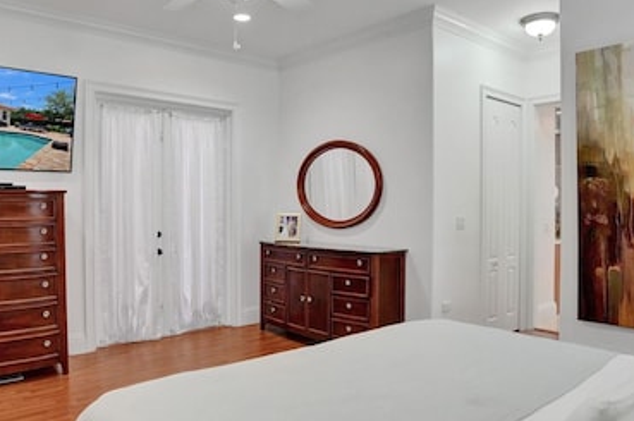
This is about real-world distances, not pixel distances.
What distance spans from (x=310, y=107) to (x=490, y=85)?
1.75m

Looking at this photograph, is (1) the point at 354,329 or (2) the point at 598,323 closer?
(2) the point at 598,323

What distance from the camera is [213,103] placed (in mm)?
5120

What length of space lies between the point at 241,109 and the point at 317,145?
0.92 meters

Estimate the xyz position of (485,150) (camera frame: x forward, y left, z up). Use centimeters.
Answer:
(466, -152, 54)

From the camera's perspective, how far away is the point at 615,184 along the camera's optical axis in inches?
124

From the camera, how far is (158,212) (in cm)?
489

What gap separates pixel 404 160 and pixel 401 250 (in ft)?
2.52

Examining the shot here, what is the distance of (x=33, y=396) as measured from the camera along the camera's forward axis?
131 inches

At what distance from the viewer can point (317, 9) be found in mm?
4100

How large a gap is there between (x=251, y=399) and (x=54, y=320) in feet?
9.13

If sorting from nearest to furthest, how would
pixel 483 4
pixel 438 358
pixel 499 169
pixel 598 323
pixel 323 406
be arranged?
1. pixel 323 406
2. pixel 438 358
3. pixel 598 323
4. pixel 483 4
5. pixel 499 169

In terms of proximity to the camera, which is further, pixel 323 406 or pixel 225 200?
pixel 225 200

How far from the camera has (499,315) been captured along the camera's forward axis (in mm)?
4904

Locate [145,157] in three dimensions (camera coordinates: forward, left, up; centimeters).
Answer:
(481, 165, 51)

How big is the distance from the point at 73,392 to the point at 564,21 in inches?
162

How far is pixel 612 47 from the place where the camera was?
3.16m

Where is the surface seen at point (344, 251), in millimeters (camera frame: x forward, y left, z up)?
(4342, -228, -351)

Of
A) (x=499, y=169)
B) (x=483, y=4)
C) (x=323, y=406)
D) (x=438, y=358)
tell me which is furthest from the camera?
(x=499, y=169)

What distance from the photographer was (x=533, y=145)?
5.17 metres

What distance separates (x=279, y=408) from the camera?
1.56 metres

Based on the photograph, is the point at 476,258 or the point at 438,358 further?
the point at 476,258

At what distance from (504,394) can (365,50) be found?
3.63 m
